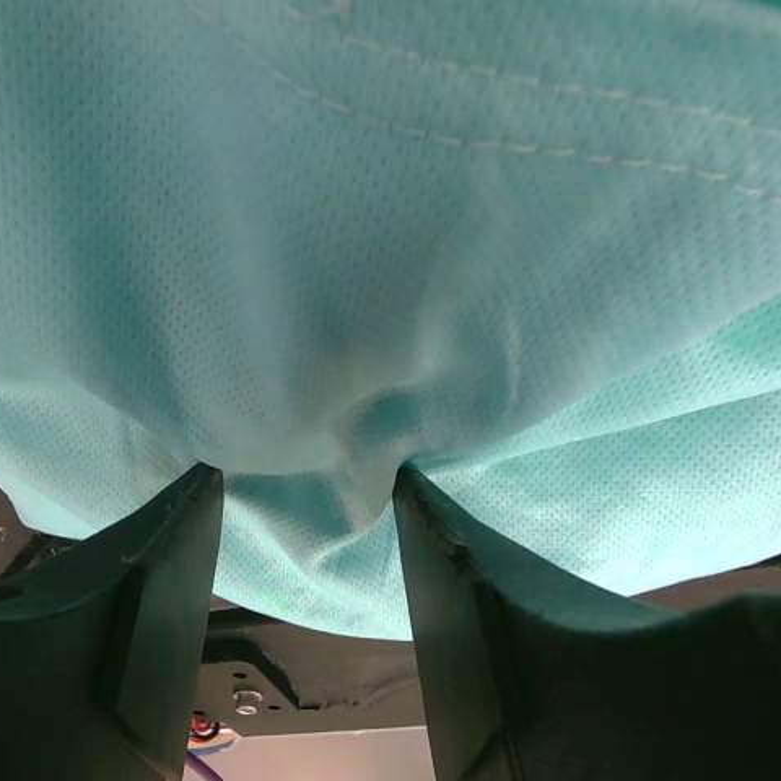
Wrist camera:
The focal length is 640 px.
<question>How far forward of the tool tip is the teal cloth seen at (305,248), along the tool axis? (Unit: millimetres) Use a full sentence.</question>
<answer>The forward distance from the fingertips along the gripper's axis to the teal cloth seen at (305,248) is 14 millimetres.</answer>
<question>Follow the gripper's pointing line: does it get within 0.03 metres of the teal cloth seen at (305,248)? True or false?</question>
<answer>false</answer>
